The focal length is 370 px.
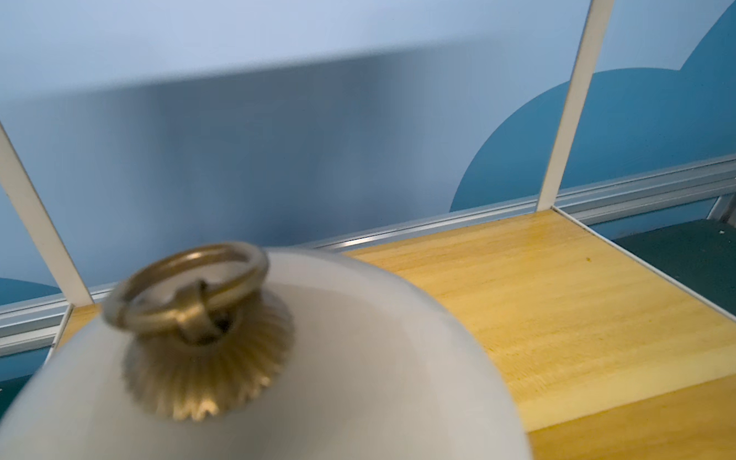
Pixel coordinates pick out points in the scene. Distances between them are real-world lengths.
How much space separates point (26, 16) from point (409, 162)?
324 mm

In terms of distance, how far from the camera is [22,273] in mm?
283

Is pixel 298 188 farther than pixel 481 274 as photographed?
Yes

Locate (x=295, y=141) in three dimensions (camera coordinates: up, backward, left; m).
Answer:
(0.074, -0.333, 0.068)

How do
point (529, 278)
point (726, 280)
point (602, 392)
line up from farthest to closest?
point (726, 280)
point (529, 278)
point (602, 392)

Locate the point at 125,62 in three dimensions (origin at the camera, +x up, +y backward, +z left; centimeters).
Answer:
(11.6, -25.2, 18.0)

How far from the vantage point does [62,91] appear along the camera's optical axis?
0.793 feet

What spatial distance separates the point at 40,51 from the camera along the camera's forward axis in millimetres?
226

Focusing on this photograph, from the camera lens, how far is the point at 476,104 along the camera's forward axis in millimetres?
390

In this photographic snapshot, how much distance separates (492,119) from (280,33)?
225 millimetres

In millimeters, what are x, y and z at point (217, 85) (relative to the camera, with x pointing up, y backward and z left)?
(108, -286, 122)

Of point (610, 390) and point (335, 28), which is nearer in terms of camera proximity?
point (610, 390)

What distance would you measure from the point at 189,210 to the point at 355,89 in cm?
18.1

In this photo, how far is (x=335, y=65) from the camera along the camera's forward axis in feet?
1.04

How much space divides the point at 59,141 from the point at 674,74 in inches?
23.58

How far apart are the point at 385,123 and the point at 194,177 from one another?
0.18 m

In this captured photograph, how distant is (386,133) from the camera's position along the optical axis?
36.5 centimetres

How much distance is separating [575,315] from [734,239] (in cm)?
49.4

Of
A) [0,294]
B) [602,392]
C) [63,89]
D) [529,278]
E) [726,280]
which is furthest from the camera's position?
[726,280]

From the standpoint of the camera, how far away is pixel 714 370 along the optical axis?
16.1cm

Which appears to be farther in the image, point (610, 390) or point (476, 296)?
point (476, 296)

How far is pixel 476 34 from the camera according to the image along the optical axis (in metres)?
0.36

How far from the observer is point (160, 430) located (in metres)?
0.05
